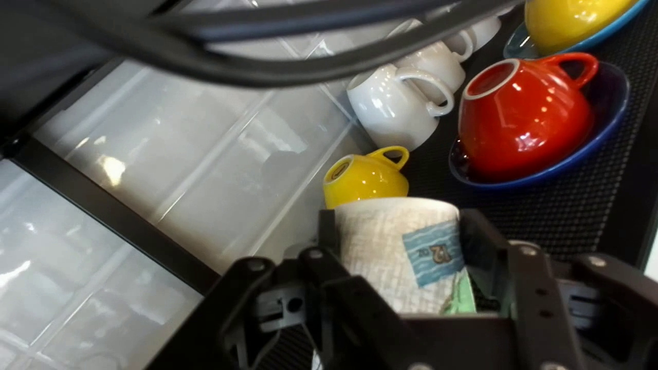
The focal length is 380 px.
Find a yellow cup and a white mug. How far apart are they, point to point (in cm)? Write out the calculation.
Yellow cup: pixel (364, 176), depth ≈ 38.2 cm
White mug: pixel (396, 113), depth ≈ 44.2 cm
Difference across the image ≈ 8.7 cm
Depth difference = 44.2 - 38.2 = 6.0 cm
Distance = √(difference across the image² + depth difference²) = √(8.7² + 6.0²) = 10.6 cm
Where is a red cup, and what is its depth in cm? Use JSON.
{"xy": [526, 116], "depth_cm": 26.2}
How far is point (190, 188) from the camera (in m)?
0.398
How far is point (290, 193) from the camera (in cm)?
45.3
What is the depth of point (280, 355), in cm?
34.4
